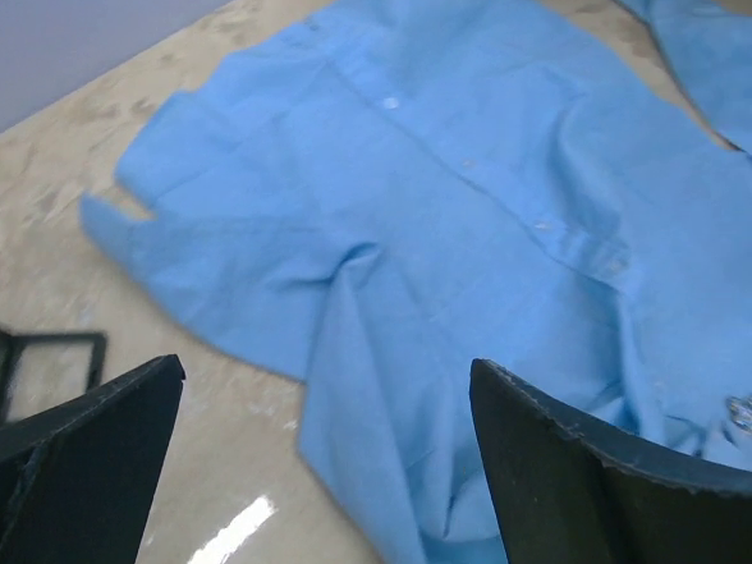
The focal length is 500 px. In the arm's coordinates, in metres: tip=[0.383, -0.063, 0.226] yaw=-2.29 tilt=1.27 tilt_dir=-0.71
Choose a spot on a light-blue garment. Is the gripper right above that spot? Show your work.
Light-blue garment: pixel (429, 180)
Where the gripper would land: (343, 444)
Error right in the image: about 0.071 m
Error up in the image: about 0.216 m
Image right, in the arm's axes = (cos(yaw), sin(yaw)) = (cos(-2.29), sin(-2.29)) = (-0.659, -0.752)
Image up, in the arm's axes = (-sin(yaw), cos(yaw)) = (0.752, -0.659)
Move = error right * image right + error up * image up = 0.071 * (-0.659, -0.752) + 0.216 * (0.752, -0.659) = (0.116, -0.196) m
New position = tip + move = (0.383, -0.063) + (0.116, -0.196) = (0.499, -0.259) m
Distance to move = sqrt(0.116^2 + (-0.196)^2) = 0.228 m
Lined up (within 0.02 m)? 0.228 >= 0.02, so no
